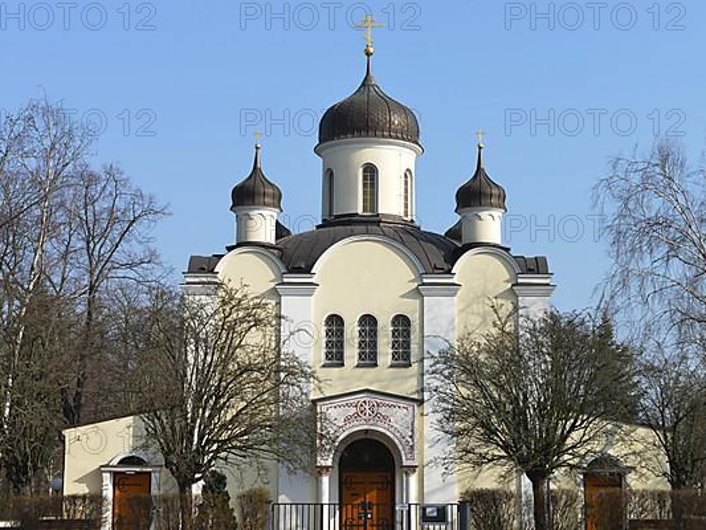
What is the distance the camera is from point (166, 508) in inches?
1044

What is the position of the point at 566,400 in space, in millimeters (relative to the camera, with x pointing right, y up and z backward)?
(4739, -3017, -26750)

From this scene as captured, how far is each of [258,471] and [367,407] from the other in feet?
11.3

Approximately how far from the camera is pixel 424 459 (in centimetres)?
3316

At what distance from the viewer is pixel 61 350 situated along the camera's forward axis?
104ft

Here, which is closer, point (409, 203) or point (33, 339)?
point (33, 339)

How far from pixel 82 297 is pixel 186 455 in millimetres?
11240

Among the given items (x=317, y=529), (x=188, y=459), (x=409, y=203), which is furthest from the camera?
(x=409, y=203)

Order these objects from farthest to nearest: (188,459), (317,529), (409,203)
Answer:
1. (409,203)
2. (317,529)
3. (188,459)

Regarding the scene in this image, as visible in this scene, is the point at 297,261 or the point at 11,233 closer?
the point at 11,233

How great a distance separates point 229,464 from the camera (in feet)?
107

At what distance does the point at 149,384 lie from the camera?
27.6 m

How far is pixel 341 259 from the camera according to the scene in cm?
3498

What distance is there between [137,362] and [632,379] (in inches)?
493

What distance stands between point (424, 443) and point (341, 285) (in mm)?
5121

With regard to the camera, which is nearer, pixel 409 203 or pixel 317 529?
pixel 317 529

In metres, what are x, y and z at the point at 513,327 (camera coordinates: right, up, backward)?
(4.55, -1.79, -34.19)

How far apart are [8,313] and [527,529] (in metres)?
13.8

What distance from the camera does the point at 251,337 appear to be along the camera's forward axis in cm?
3411

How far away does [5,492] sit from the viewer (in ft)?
126

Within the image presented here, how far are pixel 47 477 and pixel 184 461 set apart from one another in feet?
52.6

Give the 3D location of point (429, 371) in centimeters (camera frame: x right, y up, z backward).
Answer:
(214, -296, -3351)

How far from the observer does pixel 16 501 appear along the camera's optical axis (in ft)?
94.1
